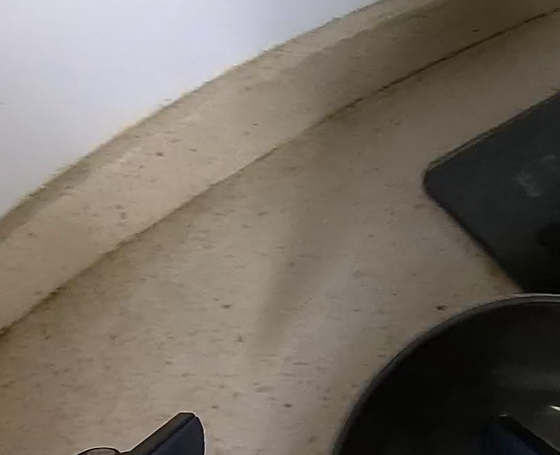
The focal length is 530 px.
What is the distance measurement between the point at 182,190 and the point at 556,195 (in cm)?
16.1

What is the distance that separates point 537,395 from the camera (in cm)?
13.1

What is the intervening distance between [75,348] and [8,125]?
0.095 m

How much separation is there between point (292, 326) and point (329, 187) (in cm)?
6.6

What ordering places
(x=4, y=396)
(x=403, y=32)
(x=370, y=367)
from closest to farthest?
1. (x=370, y=367)
2. (x=4, y=396)
3. (x=403, y=32)

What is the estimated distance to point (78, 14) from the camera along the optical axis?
0.558 feet

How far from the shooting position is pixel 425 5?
235 millimetres

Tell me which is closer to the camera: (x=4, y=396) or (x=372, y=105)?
(x=4, y=396)

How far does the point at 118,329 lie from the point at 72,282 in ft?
0.126

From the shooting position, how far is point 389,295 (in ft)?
0.638

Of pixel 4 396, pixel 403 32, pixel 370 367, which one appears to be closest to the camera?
pixel 370 367

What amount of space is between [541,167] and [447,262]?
63 mm

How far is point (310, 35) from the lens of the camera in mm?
229

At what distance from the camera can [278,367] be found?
187 mm

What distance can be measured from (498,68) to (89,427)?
0.847ft

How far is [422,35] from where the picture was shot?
24.6cm

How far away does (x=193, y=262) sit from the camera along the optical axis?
221 mm

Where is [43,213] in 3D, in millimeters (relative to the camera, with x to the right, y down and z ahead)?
(-96, -8, 201)

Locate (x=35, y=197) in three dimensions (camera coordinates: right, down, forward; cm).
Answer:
(-10.2, -1.5, 20.6)

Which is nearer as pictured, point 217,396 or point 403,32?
point 217,396

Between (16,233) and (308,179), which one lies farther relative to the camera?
(308,179)

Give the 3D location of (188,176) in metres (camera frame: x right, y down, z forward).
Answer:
(-0.040, -0.023, 0.231)

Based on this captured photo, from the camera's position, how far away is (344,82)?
0.798 feet
